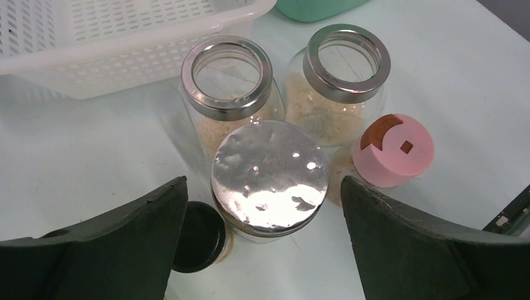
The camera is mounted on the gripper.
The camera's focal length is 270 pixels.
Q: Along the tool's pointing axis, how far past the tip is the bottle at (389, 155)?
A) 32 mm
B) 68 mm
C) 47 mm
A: A
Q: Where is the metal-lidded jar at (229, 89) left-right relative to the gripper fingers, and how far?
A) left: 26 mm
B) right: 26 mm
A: A
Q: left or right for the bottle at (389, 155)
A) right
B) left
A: A
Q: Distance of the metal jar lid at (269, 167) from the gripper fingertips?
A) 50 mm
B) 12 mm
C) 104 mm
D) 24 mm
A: D
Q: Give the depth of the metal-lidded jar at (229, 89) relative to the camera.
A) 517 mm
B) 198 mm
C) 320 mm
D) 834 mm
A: B
